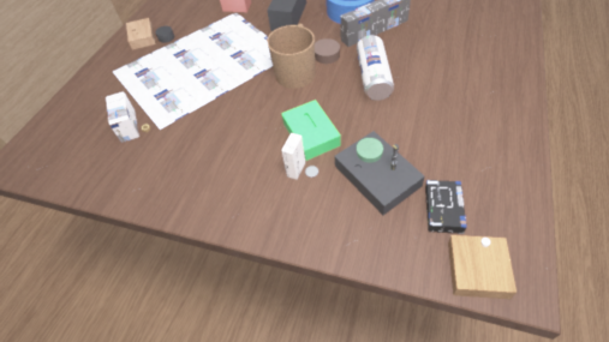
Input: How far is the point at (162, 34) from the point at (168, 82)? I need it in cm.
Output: 13.8
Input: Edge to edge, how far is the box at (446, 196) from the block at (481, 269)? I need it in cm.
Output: 1.5
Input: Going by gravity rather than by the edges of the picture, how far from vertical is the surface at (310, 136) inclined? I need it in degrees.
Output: 90
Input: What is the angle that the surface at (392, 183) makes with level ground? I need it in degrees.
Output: 0
